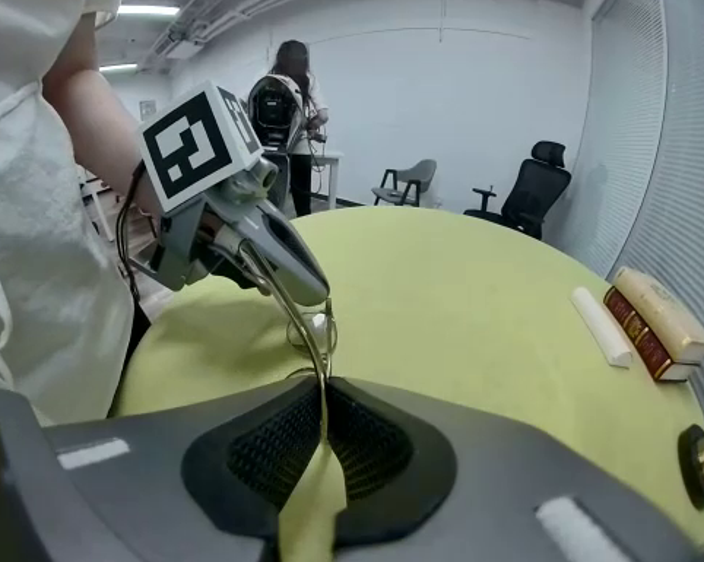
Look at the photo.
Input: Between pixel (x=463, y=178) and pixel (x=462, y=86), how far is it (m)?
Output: 0.88 m
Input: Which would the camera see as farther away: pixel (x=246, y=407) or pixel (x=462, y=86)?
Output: pixel (x=462, y=86)
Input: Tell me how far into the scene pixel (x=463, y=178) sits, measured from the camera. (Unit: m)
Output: 1.93 m
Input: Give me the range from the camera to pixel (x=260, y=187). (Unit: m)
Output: 0.16 m
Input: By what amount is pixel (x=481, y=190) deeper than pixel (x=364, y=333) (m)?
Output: 1.44 m
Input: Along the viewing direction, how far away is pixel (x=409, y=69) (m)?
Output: 1.64 m
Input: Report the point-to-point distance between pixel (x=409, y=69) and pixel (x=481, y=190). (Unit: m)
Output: 1.42 m
